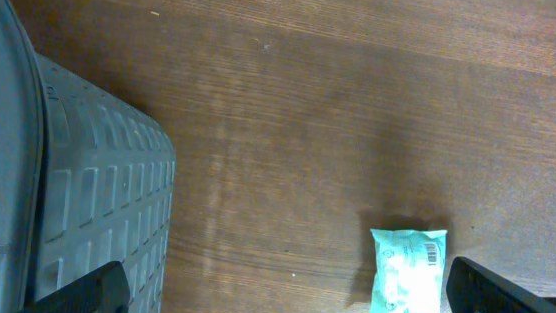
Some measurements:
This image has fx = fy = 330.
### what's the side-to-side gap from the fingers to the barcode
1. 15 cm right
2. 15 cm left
1

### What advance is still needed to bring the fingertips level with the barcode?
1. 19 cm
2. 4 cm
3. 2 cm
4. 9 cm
1

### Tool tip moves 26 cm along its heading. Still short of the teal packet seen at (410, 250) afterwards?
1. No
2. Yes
1

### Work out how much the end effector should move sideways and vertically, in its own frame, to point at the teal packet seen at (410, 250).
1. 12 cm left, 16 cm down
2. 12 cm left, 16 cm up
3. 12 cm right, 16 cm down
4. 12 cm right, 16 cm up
3

